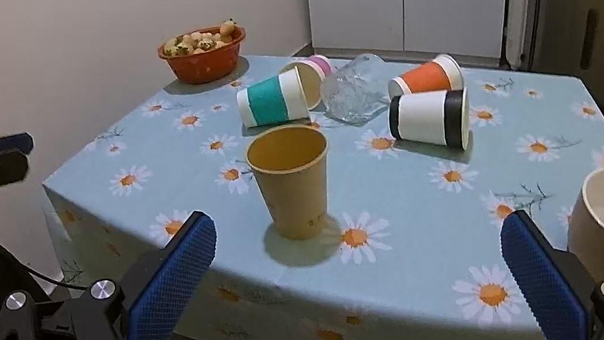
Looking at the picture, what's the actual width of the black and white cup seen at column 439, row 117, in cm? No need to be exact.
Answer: Something like 6 centimeters.
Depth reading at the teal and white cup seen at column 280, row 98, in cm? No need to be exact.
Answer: Approximately 47 centimeters.
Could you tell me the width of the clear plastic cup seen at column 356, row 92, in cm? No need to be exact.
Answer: 11 centimeters
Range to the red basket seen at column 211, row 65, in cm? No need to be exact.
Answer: 62 centimeters, roughly.
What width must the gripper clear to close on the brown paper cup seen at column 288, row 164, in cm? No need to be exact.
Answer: It measures about 6 centimeters.
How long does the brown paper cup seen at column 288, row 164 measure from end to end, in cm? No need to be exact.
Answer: It's 10 centimeters long.
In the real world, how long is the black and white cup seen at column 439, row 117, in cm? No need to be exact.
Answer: It comes to about 9 centimeters.
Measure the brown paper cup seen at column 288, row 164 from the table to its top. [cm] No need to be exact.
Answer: I'd say 9 centimeters.
